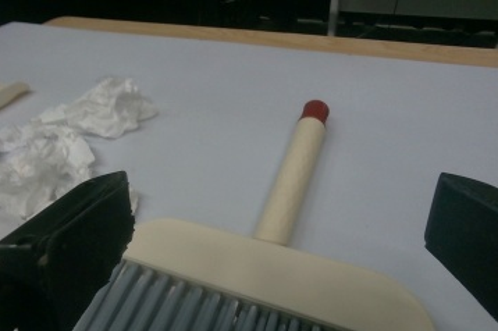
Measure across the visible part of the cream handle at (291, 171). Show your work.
Real size ≈ 2.1 cm
Edge pixels: (280, 167), (309, 177)
Size in the image = √((309 − 280)² + (177 − 167)²) = 31 px
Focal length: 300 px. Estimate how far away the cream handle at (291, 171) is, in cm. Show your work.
Depth = focal length × real size ÷ size in the image = 300 × 2.1 ÷ 31 = 20.3 cm
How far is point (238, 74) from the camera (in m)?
0.338
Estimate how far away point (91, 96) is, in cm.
27.9
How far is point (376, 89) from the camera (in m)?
0.294
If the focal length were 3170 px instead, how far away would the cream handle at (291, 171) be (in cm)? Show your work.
Depth = focal length × real size ÷ size in the image = 3170 × 2.1 ÷ 31 = 214.7 cm
